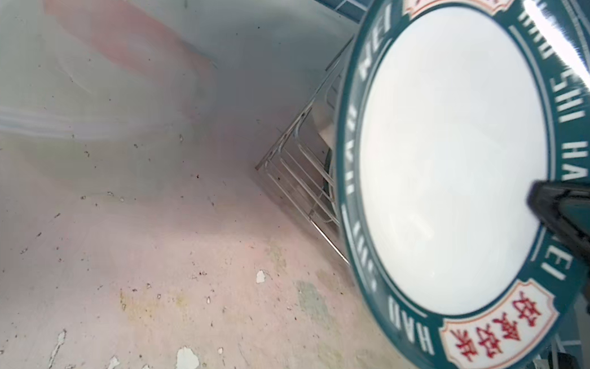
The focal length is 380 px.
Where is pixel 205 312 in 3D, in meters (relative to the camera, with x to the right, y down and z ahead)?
(-0.072, 0.094, 0.288)

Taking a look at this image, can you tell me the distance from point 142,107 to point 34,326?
0.183m

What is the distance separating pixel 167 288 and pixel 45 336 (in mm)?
90

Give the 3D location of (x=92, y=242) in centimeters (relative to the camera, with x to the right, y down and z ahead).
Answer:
(-14.2, 3.8, 24.1)

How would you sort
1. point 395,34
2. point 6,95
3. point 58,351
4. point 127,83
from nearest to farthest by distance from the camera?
point 395,34 → point 58,351 → point 6,95 → point 127,83

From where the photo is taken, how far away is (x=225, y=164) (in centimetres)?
35.7

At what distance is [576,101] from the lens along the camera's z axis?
27.2cm

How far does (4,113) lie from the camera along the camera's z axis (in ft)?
0.737

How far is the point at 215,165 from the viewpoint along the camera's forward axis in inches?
13.68

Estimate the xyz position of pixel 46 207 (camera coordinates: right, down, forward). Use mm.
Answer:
(-168, 15, 225)

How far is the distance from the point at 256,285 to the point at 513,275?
179mm

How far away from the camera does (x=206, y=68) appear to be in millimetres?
384

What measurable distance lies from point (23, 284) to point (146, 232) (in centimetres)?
9.1

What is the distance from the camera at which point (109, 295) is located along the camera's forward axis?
0.780 feet

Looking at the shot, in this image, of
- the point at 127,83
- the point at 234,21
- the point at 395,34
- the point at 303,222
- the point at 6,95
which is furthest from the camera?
the point at 234,21

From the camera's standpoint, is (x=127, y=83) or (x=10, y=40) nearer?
(x=10, y=40)

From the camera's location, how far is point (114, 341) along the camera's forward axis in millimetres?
231

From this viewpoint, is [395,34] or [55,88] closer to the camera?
[395,34]

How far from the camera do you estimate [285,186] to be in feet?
1.335

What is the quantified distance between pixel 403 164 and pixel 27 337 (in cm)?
22.7

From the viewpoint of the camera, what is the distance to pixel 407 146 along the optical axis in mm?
201

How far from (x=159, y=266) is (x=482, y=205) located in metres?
0.210

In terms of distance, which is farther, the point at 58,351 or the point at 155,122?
the point at 155,122
